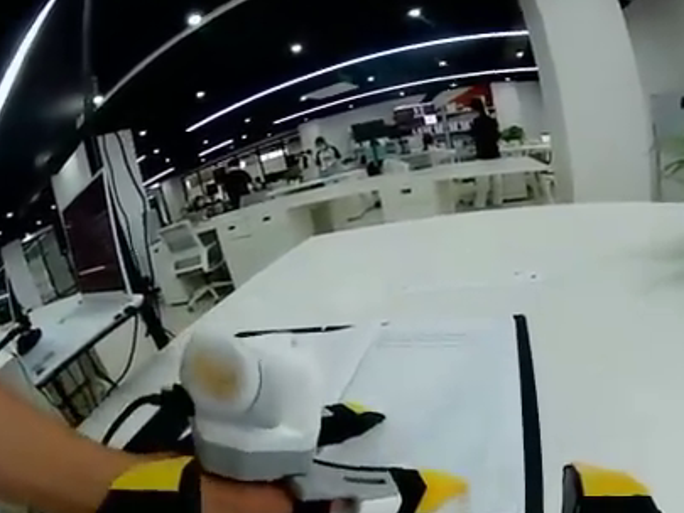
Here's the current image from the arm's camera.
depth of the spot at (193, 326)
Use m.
Maybe 0.743 m.
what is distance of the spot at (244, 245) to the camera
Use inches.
116.0 in from the camera.
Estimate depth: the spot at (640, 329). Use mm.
I'd say 319 mm.
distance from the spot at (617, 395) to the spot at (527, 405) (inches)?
3.8 in or so.
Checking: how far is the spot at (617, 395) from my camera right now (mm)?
The spot at (617, 395) sits about 245 mm away.
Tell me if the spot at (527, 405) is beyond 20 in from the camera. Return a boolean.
false
